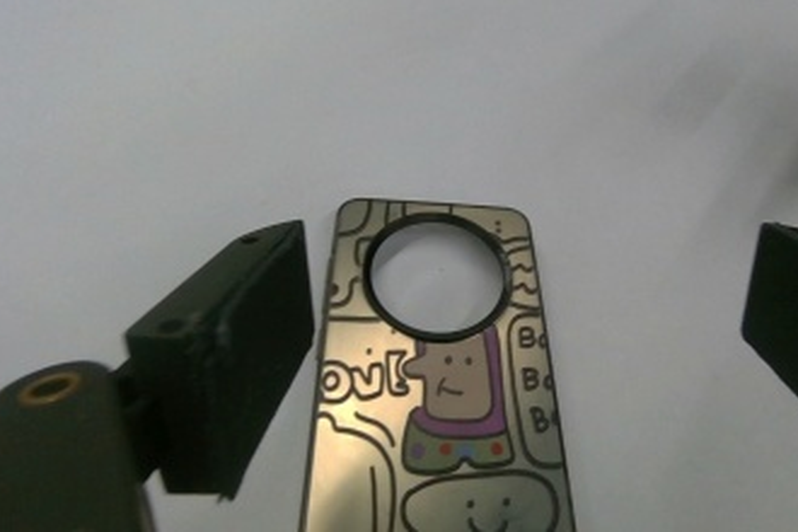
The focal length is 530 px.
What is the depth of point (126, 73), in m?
0.247
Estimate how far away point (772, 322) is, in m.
0.091
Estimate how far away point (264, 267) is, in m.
0.081
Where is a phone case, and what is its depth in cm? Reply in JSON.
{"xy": [436, 453], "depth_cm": 15.9}
